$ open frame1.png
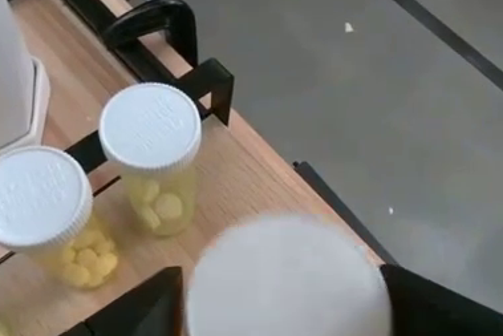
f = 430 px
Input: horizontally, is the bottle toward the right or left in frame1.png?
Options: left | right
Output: left
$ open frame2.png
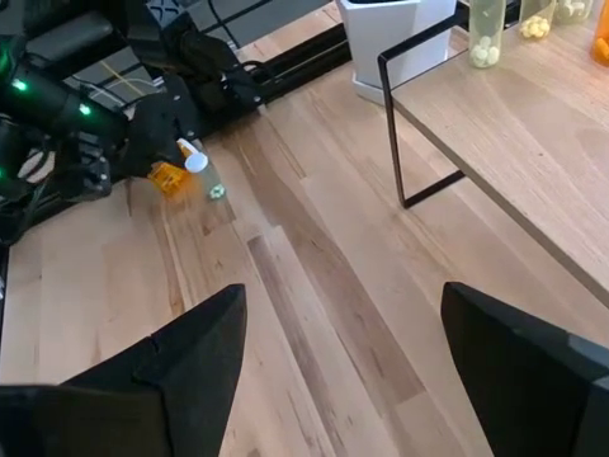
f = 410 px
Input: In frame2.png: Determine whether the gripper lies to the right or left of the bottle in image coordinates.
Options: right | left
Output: left
